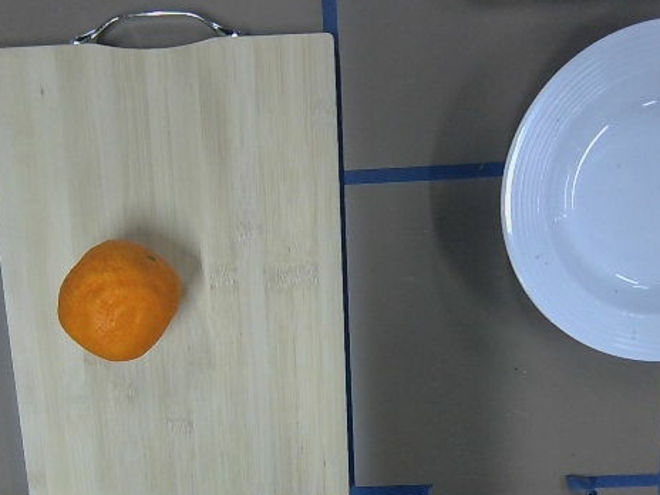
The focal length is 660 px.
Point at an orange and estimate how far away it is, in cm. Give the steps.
Pixel: (120, 300)
Opposite edges: (81, 346), (155, 253)
Apparent size = √((155 - 81)² + (346 - 253)²) = 119 px
Physical size ≈ 7.5 cm
Depth = focal length × physical size / apparent size = 660 × 7.5 / 119 = 41.6 cm
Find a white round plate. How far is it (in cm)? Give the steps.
Pixel: (643, 185)
Opposite edges: (632, 26), (632, 359)
Apparent size = 359 - 26 = 333 px
Physical size ≈ 22.0 cm
Depth = focal length × physical size / apparent size = 660 × 22.0 / 333 = 43.6 cm
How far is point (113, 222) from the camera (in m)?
0.461
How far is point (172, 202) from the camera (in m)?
0.458
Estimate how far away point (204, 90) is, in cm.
44.5
